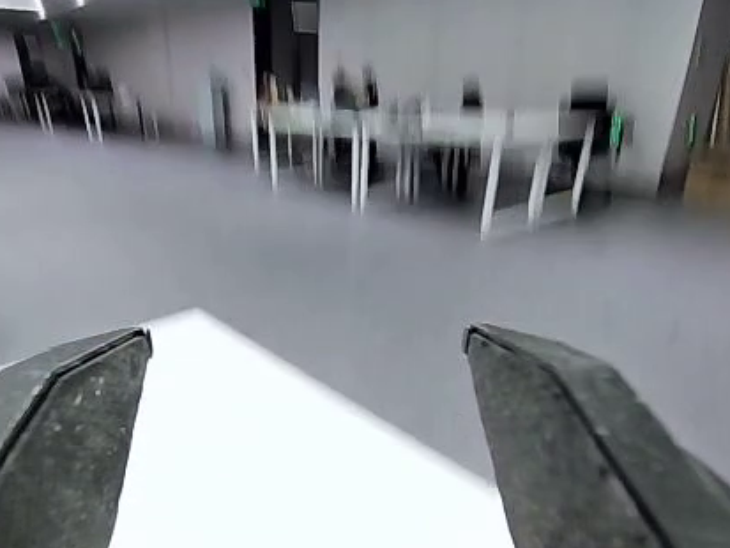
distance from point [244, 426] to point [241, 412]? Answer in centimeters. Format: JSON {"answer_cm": 2.3}
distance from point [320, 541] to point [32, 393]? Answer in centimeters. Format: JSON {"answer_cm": 39.9}
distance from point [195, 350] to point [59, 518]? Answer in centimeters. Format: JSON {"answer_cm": 64.8}
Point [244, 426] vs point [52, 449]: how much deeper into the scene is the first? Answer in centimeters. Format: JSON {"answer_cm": 47.5}
